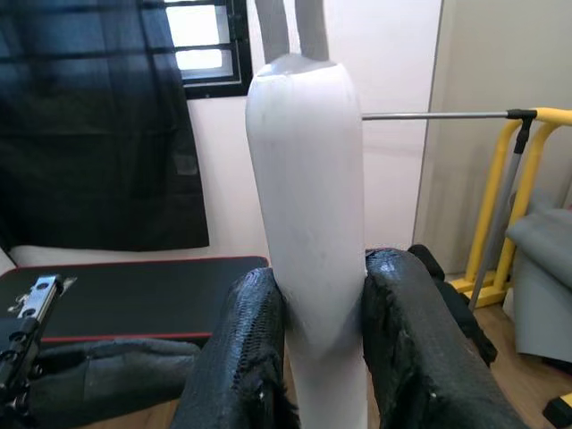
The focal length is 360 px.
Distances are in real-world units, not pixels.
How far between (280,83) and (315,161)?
16mm

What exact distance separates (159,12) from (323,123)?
1.048 meters

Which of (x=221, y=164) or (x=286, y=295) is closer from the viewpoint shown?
(x=286, y=295)

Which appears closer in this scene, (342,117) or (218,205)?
(342,117)

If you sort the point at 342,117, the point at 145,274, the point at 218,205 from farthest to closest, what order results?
1. the point at 218,205
2. the point at 145,274
3. the point at 342,117

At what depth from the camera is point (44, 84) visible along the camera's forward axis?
38.96 inches

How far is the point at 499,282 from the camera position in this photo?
126.3 cm

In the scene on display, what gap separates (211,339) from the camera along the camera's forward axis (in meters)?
0.067

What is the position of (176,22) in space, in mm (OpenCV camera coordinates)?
(-297, -502, 945)

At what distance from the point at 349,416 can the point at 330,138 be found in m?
0.077

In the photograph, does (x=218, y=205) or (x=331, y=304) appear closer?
(x=331, y=304)

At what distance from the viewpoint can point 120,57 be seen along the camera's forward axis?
0.959 m

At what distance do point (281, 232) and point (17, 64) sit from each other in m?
1.220

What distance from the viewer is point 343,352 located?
0.287ft

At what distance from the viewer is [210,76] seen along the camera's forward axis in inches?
39.31

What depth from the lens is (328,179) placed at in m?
0.072

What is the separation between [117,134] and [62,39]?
0.891 ft

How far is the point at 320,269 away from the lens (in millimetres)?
77

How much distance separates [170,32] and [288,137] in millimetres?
1036

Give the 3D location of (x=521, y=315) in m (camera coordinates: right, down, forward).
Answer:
(0.697, 0.312, 1.063)

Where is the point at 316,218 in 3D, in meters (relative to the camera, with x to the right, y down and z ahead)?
(0.006, 0.001, 0.073)

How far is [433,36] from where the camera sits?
0.984 meters

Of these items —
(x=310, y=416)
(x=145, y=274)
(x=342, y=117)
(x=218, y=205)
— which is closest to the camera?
(x=342, y=117)
